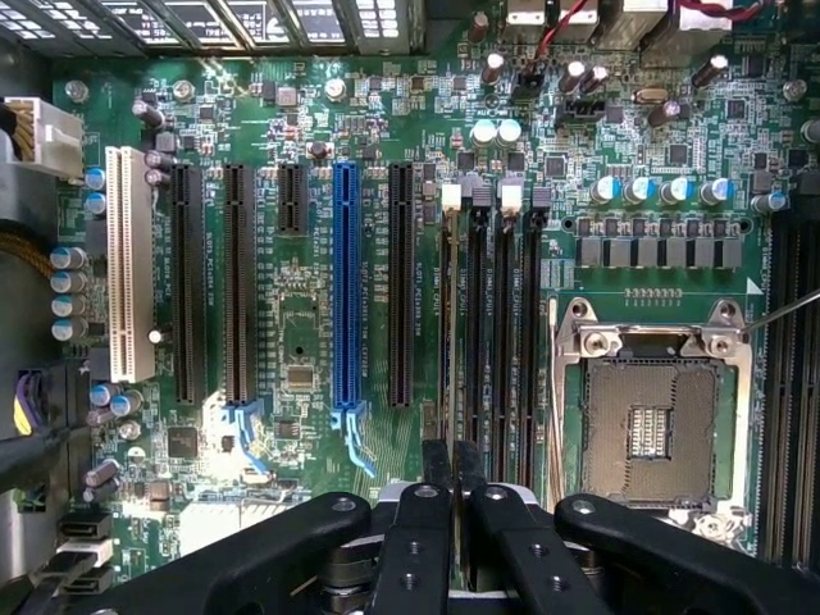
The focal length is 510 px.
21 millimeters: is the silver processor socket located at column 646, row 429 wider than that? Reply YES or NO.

YES

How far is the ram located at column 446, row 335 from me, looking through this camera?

Measured from the camera, the ram located at column 446, row 335 is 190 millimeters away.

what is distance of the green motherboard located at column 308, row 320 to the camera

Looking through the camera, the green motherboard located at column 308, row 320 is about 193 millimeters away.

